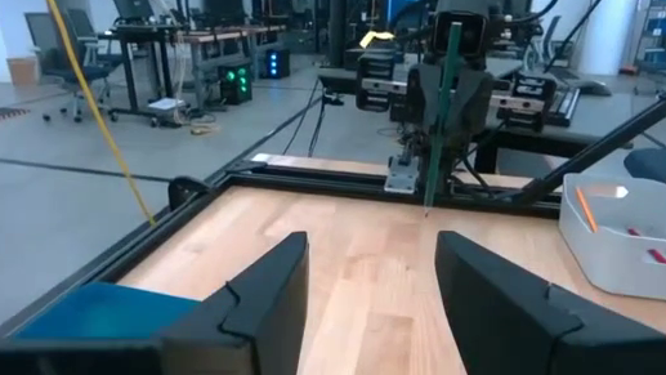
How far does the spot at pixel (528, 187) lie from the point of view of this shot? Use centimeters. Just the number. 67.2
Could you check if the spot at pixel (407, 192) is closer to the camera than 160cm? yes
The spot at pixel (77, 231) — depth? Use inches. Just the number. 92.6
